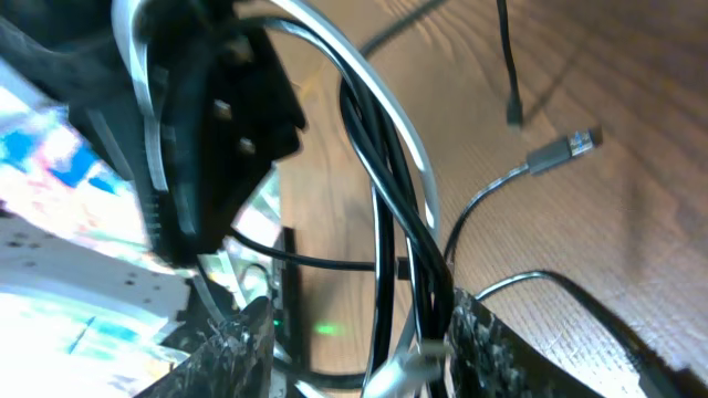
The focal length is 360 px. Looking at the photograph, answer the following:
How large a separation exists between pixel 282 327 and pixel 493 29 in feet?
1.07

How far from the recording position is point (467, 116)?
1.017ft

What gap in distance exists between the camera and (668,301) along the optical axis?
0.507ft

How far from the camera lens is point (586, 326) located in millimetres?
180

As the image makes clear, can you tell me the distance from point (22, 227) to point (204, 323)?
217 millimetres

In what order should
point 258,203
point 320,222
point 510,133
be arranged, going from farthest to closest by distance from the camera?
point 258,203, point 320,222, point 510,133

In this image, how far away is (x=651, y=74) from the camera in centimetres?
18.7

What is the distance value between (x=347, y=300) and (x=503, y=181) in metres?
0.23

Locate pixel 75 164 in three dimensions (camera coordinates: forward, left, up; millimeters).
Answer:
(894, 692, 83)

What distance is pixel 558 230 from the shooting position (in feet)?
0.68

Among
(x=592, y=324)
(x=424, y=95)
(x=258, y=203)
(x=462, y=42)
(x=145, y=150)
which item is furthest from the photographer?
(x=258, y=203)

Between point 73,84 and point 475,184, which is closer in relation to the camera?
point 73,84

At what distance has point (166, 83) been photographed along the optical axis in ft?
0.46

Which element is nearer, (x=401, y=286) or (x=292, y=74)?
(x=401, y=286)

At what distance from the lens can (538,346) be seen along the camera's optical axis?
0.652ft

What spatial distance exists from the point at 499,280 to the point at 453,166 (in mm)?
111

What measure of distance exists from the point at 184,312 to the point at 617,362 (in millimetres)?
431

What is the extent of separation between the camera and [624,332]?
16.5 cm

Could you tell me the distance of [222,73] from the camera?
0.520 ft

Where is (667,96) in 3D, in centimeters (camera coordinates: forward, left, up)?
(17.7, -15.8, 5.0)

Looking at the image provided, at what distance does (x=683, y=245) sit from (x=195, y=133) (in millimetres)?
210

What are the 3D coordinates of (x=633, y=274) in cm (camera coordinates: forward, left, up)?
(16.9, -13.4, -3.7)

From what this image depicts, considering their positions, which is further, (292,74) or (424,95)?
(292,74)
